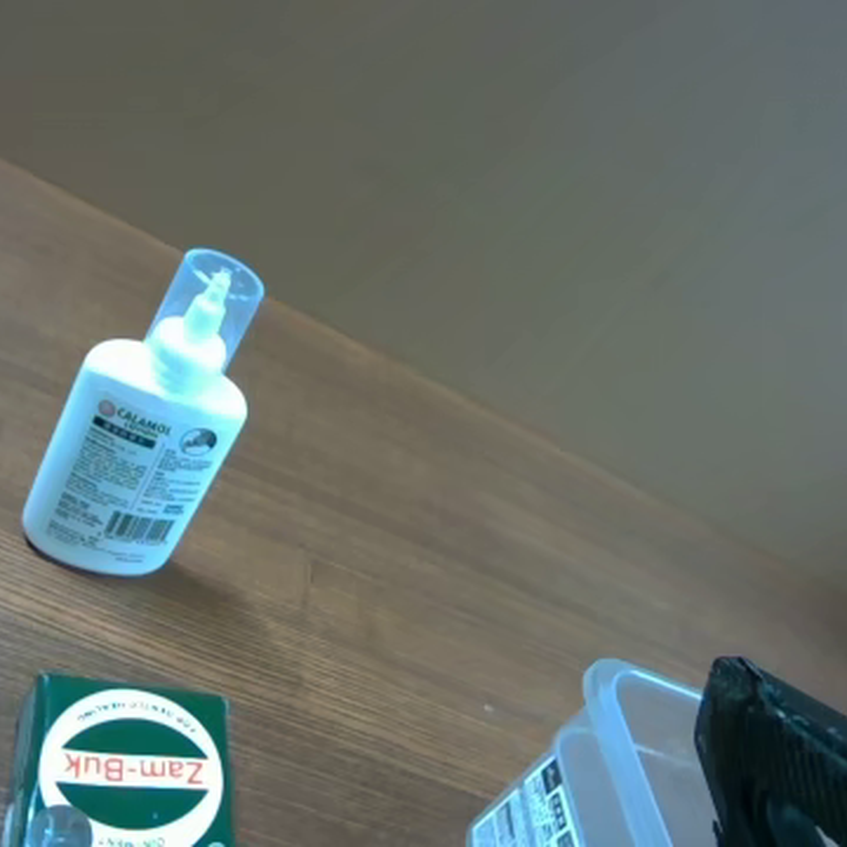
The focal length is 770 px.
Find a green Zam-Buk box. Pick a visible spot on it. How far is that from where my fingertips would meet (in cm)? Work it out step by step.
Where the fingertips would meet: pixel (330, 695), depth ≈ 9.5 cm
Green Zam-Buk box: pixel (123, 744), depth ≈ 23.5 cm
Ahead = object depth − fingertip depth = 23.5 − 9.5 = 14.0 cm
Right of the fingertips ≈ -6.5 cm
Down from the fingertips ≈ 6.5 cm
Total distance = √(ahead² + right² + down²) = √(14.0² + (-6.5)² + 6.5²) = 16.7 cm
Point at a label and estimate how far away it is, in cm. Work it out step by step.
Pixel: (142, 469)
Edges: (75, 461), (194, 507)
Size in pixels = √((194 − 75)² + (507 − 461)²) = 128 px
Actual size ≈ 4.9 cm
Distance = focal length × actual size ÷ size in pixels = 770 × 4.9 ÷ 128 = 29.5 cm
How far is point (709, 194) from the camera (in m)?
0.56
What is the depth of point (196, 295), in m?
0.26
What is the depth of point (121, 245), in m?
0.55
